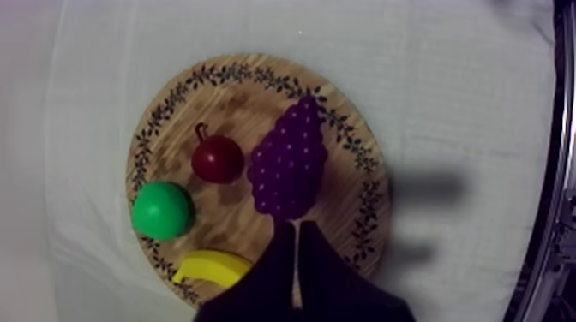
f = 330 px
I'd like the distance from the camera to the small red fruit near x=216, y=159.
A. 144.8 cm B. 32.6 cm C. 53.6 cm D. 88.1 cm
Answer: B.
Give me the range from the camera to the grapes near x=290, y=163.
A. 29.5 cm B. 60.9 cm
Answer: A.
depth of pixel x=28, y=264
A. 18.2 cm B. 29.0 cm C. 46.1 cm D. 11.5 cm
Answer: C.
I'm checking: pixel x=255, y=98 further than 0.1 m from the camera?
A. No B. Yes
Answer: B.
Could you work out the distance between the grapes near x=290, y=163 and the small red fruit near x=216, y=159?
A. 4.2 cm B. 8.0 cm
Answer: B.
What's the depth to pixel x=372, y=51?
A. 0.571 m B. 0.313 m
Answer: B.
